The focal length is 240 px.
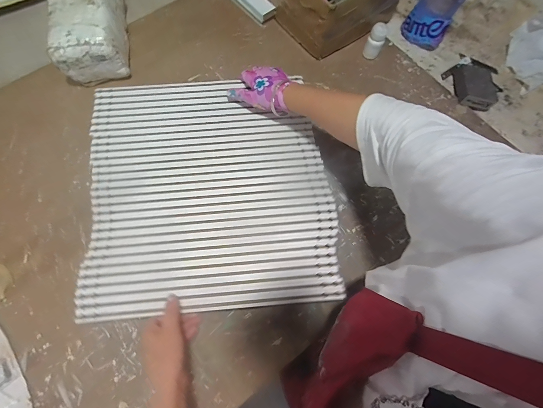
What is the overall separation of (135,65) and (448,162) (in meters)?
0.671

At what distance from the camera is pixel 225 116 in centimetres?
50.1

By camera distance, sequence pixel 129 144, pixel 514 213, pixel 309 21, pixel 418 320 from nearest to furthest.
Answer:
pixel 514 213, pixel 418 320, pixel 129 144, pixel 309 21

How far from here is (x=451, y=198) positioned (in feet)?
0.681

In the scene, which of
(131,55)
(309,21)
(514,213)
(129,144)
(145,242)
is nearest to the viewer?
(514,213)

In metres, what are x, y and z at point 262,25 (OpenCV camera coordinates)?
(-0.023, -0.451, 0.614)

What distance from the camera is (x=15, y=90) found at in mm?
538

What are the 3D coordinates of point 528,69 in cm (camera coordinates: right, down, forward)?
(57.9, -30.3, 54.6)

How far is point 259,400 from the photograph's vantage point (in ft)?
3.528

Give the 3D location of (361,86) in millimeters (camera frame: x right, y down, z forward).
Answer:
(212, -275, 570)

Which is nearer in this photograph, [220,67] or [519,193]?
[519,193]

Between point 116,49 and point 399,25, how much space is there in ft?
2.306

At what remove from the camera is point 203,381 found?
396 mm

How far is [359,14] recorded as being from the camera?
0.571 metres

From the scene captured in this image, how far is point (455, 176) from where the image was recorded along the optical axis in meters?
0.210

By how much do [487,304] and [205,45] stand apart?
71.7 centimetres

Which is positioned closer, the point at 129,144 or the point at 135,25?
the point at 129,144

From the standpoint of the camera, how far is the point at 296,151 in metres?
0.472

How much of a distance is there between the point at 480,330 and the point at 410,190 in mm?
145

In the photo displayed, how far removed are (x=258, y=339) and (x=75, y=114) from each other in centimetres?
60.9

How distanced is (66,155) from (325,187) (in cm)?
54.0

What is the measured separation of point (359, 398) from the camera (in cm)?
21.9

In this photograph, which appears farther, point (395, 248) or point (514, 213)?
point (395, 248)
